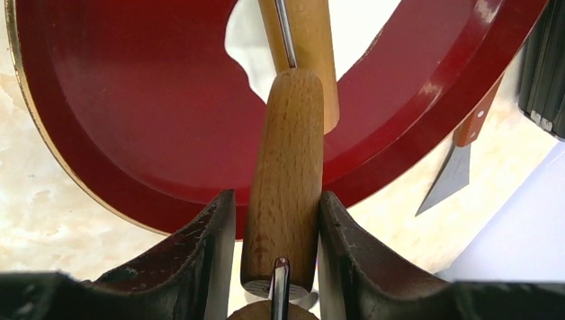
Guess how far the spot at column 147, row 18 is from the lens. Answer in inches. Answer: 6.4 inches.
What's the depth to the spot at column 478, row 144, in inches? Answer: 16.5 inches.
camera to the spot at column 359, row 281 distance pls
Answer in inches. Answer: 2.8 inches.
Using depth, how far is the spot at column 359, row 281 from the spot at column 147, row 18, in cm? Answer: 14.2 centimeters.
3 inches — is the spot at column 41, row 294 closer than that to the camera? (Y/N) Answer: Y.
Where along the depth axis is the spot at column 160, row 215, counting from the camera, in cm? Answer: 22.6 centimeters.
